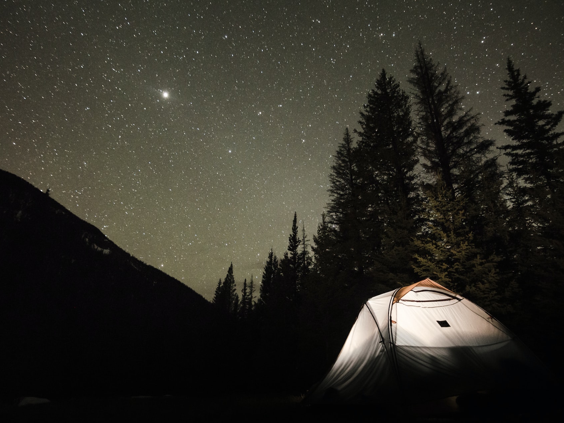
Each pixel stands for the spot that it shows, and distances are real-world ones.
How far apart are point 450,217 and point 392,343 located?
26.0 feet

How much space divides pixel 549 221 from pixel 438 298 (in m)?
8.75

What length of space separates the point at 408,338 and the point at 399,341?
10.6 inches

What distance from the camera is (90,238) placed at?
46.6 metres

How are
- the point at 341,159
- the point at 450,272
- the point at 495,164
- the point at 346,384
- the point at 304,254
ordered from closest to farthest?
1. the point at 346,384
2. the point at 450,272
3. the point at 495,164
4. the point at 341,159
5. the point at 304,254

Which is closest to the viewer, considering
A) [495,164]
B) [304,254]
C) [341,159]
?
[495,164]

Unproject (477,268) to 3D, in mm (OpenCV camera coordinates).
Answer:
(7338, 2155, 10068)

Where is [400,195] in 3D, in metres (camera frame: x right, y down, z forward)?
(6.10, -0.84, 13.60)

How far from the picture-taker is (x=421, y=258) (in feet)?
36.0

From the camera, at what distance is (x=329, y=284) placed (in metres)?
17.7

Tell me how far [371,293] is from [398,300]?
8638 millimetres

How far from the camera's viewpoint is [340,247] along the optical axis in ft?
55.8

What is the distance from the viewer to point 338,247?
17097mm

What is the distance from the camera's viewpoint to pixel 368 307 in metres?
6.47

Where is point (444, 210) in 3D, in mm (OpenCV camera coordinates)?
(7059, -28, 11556)

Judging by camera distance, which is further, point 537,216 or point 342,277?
point 342,277

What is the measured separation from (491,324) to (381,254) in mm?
7994

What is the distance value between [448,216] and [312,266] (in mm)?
11178

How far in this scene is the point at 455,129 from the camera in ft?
46.0

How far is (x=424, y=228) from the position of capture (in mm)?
12911

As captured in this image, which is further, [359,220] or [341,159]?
[341,159]

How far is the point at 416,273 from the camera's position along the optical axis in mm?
11976

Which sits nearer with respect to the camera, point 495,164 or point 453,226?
point 453,226
